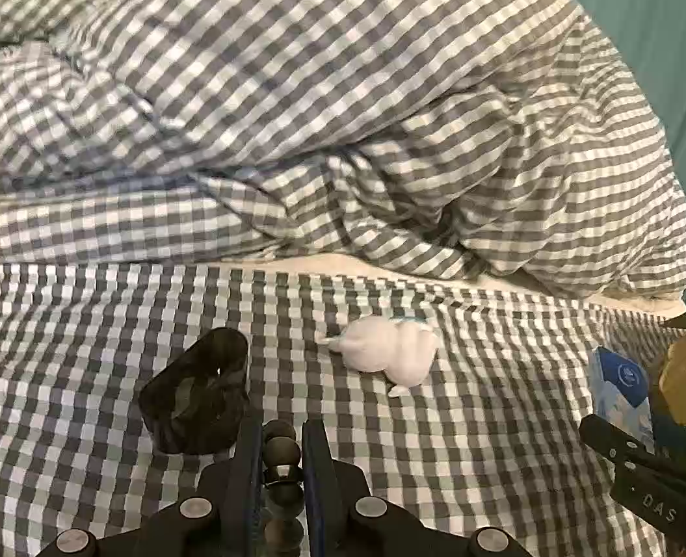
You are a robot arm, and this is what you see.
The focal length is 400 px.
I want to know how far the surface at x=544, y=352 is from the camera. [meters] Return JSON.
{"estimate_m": 0.336}
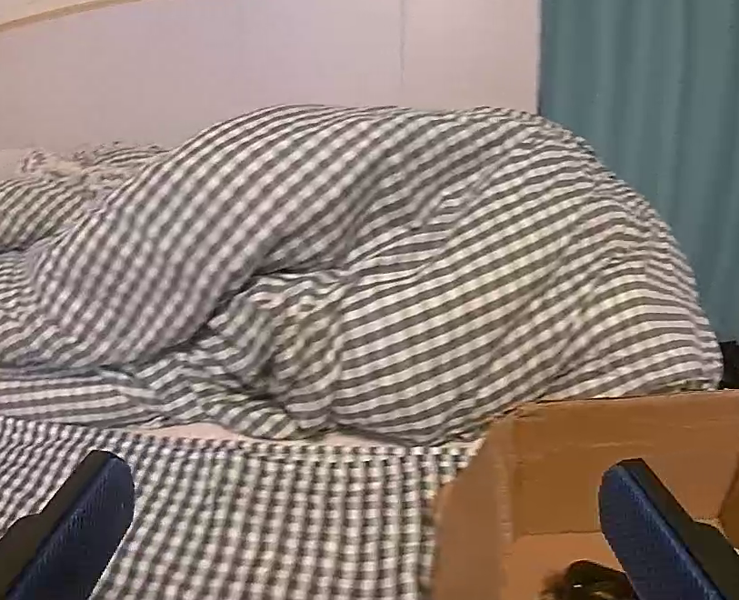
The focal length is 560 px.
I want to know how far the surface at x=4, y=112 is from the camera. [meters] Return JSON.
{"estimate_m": 1.339}
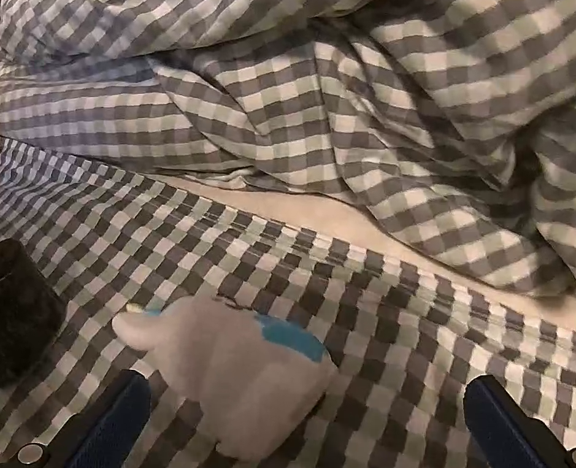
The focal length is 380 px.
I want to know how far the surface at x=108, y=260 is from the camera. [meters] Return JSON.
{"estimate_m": 0.187}
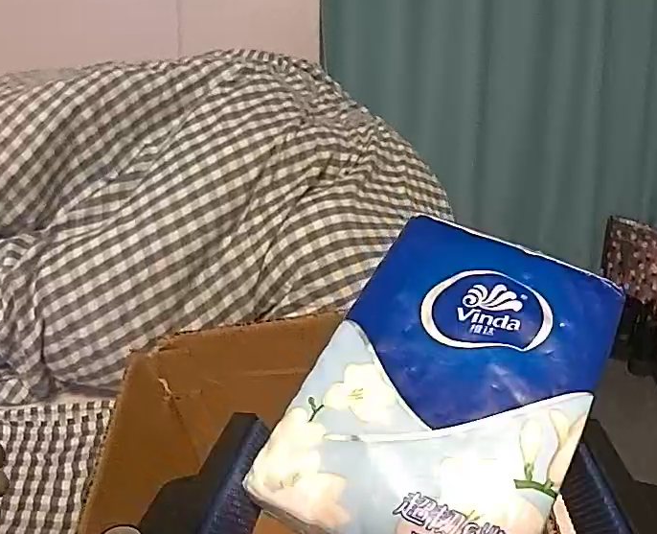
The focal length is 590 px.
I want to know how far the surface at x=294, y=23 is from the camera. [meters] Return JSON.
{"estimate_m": 1.323}
